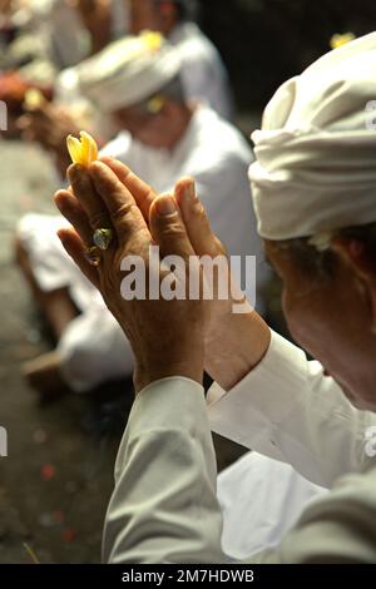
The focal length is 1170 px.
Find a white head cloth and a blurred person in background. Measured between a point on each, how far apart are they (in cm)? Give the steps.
White head cloth: pixel (128, 72), depth: about 273.0 cm
Blurred person in background: pixel (161, 163), depth: about 277.7 cm
Difference across the image: about 22.1 cm
Depth difference = 277.7 - 273.0 = 4.7 cm
Distance = sqrt(difference across the image^2 + depth difference^2) = sqrt(22.1^2 + 4.7^2) = 22.6 cm
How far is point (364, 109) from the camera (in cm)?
159.4
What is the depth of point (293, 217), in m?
1.607
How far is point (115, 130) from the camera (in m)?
2.791
